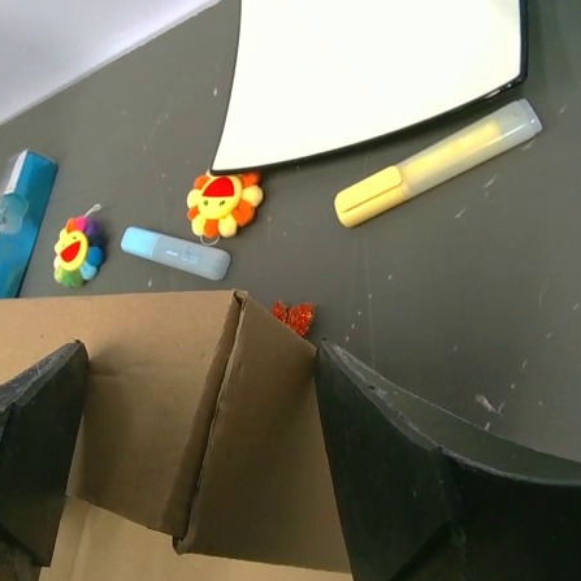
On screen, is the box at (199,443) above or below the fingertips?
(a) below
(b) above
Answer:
a
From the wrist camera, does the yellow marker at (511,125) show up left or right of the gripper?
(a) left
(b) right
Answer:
b
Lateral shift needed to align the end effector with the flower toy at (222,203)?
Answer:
0.010 m right
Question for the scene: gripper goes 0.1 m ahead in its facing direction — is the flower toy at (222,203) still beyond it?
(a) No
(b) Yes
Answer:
b
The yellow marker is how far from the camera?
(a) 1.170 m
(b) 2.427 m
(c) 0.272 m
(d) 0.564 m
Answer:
c
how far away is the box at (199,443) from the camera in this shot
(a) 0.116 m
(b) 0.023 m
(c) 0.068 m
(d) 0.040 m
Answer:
a
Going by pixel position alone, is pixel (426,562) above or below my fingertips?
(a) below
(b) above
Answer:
a
